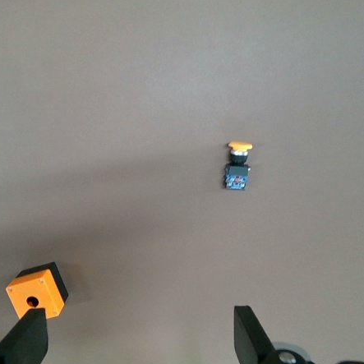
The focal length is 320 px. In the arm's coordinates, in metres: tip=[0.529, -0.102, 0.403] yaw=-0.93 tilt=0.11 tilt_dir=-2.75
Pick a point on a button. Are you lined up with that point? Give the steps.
Button: at (237, 166)
Going straight down, the gripper lands at: (159, 178)
Gap right in the picture ≈ 0.131 m
Gap up in the picture ≈ 0.023 m
Picture right, in the arm's axes = (cos(yaw), sin(yaw)) = (cos(-0.93), sin(-0.93)) = (0.598, -0.802)
Picture up, in the arm's axes = (-sin(yaw), cos(yaw)) = (0.802, 0.598)
Move = gap right × picture right + gap up × picture up = 0.131 × (0.598, -0.802) + 0.023 × (0.802, 0.598) = (0.097, -0.091) m
New position = tip + move = (0.529, -0.102) + (0.097, -0.091) = (0.626, -0.193) m
Length of the move = √(0.097² + (-0.091)²) = 0.133 m
Lined up (within 0.02 m)? 0.133 ≥ 0.02, so no
